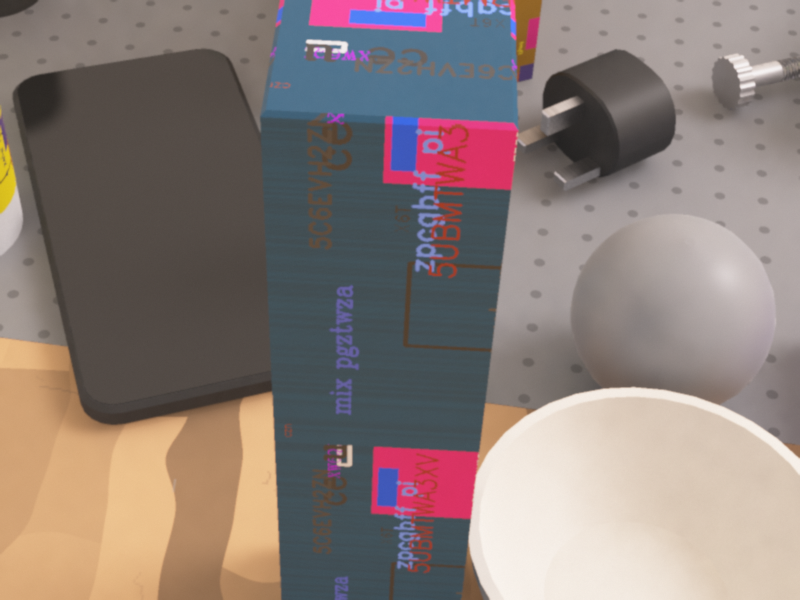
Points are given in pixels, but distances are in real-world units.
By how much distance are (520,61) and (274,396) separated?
28.0cm

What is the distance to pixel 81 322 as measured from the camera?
421 millimetres

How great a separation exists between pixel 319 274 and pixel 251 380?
0.173m

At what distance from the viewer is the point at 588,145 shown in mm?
479

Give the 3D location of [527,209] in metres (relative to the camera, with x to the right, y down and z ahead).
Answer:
(0.042, -0.030, 0.474)

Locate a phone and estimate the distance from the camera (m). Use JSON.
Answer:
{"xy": [152, 230], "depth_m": 0.449}

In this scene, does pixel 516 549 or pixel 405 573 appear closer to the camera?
pixel 405 573

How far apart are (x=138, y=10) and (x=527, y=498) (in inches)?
10.69

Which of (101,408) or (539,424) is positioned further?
(101,408)

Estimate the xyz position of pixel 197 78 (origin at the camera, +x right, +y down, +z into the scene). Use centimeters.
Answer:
(-7.1, -7.8, 50.4)

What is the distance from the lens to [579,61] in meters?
0.533

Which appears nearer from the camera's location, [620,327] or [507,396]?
[620,327]

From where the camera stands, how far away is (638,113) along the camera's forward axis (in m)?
0.468

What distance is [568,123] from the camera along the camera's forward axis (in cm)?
47.3

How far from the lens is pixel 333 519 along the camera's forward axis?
0.290 meters

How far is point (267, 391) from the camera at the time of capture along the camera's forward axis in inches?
16.25

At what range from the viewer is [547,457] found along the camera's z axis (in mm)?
376

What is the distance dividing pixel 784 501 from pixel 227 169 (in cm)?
21.0
